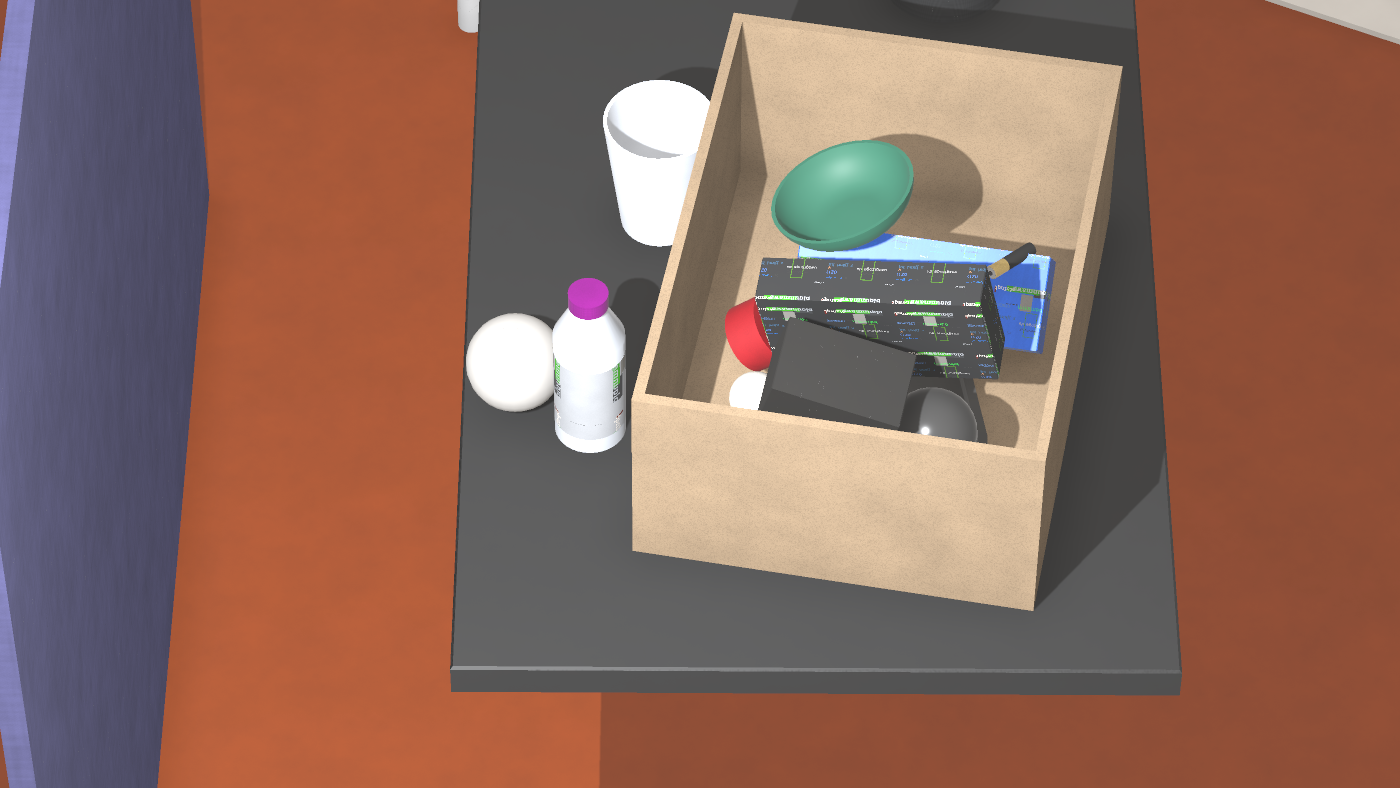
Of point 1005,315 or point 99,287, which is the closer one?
point 1005,315

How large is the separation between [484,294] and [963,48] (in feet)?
1.364

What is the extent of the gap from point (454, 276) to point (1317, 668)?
953 millimetres

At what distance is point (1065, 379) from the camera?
3.899 metres

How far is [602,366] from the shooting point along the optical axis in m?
3.952

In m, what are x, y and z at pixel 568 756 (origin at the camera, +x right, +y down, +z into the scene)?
(-0.121, 0.332, 4.903)

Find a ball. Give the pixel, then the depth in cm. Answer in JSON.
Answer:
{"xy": [512, 362], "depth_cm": 399.5}

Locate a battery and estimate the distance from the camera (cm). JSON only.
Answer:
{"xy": [1011, 260], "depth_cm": 400.4}

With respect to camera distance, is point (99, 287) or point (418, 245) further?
point (418, 245)

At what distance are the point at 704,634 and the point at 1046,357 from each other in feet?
1.229

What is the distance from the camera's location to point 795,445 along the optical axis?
3.836 meters

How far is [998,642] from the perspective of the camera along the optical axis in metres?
3.906

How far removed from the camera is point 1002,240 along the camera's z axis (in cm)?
416.3

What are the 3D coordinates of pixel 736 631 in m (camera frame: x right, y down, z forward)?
(0.027, 0.174, 3.911)

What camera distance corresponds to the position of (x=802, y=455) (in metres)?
3.842

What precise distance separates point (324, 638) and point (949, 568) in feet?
3.981

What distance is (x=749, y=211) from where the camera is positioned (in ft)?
13.722

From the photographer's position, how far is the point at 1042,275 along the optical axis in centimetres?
401.3

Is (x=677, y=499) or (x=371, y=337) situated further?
(x=371, y=337)
